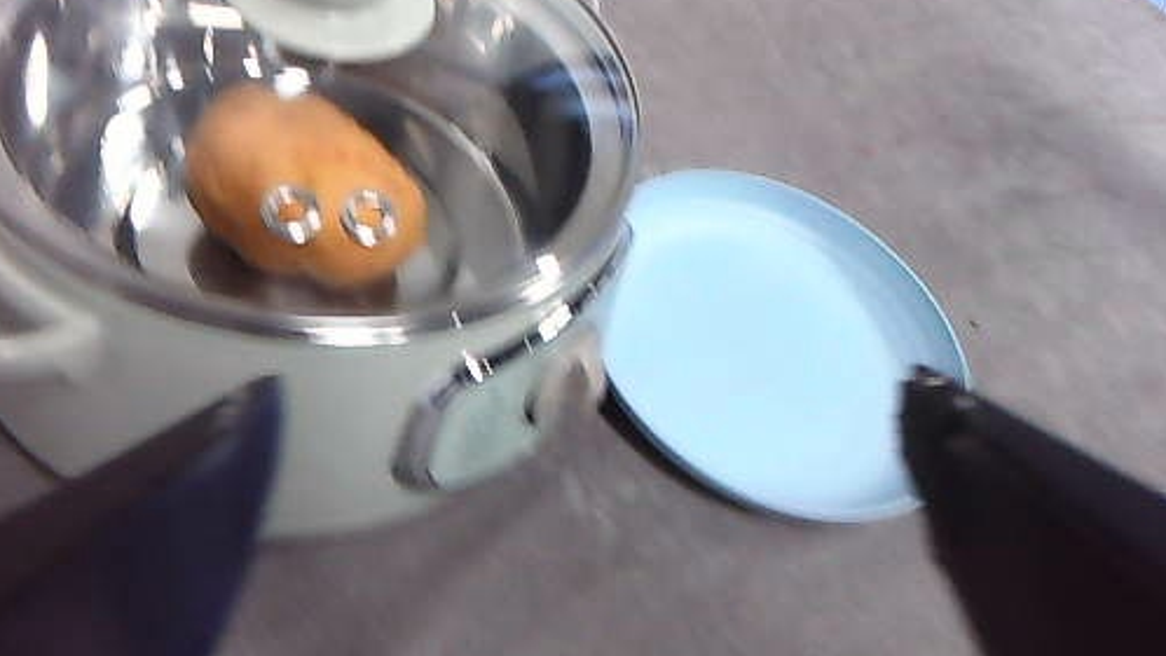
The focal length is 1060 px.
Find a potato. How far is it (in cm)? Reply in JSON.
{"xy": [258, 141], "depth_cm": 39.1}
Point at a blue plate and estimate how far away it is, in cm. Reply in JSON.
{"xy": [769, 329], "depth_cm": 53.4}
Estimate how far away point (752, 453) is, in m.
0.48
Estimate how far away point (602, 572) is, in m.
0.42
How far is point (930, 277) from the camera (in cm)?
60.6
